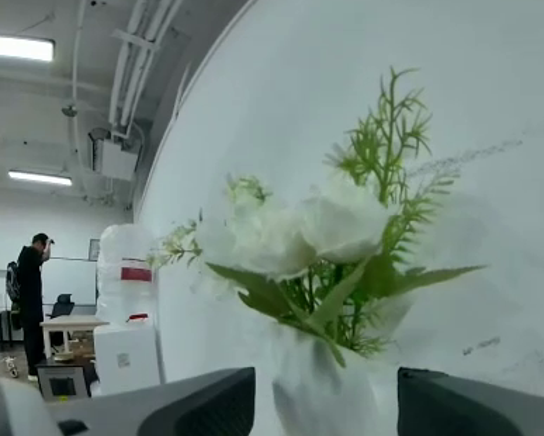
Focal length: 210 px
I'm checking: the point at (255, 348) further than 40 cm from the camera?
no
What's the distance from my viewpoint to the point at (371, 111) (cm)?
20.1 cm
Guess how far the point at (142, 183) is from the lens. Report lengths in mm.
4048 mm
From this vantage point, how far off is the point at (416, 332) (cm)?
11.7 cm
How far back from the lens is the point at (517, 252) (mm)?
77 mm
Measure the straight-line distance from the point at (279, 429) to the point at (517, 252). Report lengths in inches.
13.7 in
